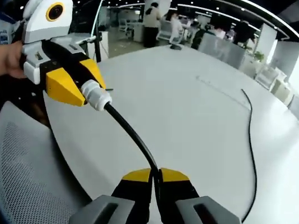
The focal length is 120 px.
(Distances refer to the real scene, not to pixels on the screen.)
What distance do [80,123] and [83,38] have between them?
1.419 ft

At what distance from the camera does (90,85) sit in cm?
9.8

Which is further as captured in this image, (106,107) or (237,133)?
(237,133)

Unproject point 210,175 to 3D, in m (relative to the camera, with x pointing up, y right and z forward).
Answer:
(-0.138, 0.131, 0.206)

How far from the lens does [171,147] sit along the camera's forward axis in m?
0.254

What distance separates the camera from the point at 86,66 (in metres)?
0.114

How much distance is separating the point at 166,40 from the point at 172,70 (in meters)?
2.554

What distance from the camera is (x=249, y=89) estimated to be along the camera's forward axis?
21.00 inches

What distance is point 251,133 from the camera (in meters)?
0.292

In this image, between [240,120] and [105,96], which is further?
[240,120]

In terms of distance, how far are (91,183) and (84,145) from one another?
92mm

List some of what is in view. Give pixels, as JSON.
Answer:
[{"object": "small white plastic cable gland", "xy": [96, 96]}, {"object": "thin black cable", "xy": [133, 135]}]

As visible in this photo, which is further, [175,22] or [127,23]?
[127,23]

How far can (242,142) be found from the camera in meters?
0.267

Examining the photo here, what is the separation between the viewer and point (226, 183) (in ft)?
0.616

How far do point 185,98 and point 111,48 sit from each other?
346.3 centimetres

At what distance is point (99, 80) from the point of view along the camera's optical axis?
4.55 inches

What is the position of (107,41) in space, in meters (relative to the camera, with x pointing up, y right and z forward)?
(1.211, -0.726, 1.665)
